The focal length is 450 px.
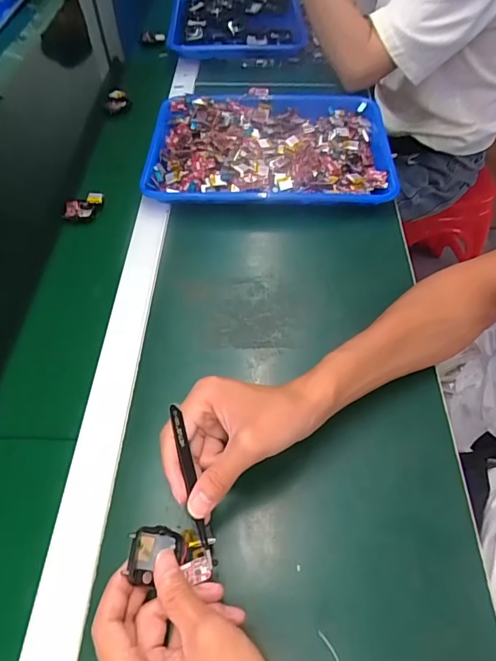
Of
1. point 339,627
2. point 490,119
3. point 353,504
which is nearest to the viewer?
point 339,627

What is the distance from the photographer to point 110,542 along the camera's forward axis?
1.189ft

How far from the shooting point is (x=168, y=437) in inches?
13.28

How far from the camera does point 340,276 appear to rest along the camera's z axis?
0.514 meters

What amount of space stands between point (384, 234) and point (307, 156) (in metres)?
0.150

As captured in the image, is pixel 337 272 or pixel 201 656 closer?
pixel 201 656

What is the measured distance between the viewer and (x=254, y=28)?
813 mm

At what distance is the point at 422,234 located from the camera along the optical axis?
1109mm

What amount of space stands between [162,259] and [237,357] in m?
0.160

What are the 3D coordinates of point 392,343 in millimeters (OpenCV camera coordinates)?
(127, 12, 395)

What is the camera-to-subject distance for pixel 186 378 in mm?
441

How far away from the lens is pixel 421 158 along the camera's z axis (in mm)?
910

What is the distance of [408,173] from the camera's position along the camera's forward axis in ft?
2.999

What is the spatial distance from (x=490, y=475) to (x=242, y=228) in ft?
1.365

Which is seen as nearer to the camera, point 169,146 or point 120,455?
point 120,455

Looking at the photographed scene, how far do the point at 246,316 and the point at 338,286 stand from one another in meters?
0.111

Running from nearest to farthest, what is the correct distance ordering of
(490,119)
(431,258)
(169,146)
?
(169,146), (490,119), (431,258)

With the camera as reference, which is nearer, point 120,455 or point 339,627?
point 339,627

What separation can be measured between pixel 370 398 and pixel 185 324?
0.200 metres

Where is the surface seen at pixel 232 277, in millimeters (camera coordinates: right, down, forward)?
(-18, -61, 518)

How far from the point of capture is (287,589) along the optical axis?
335mm

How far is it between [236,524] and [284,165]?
44.4cm

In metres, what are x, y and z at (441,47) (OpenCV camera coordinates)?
(0.301, -0.440, 0.695)
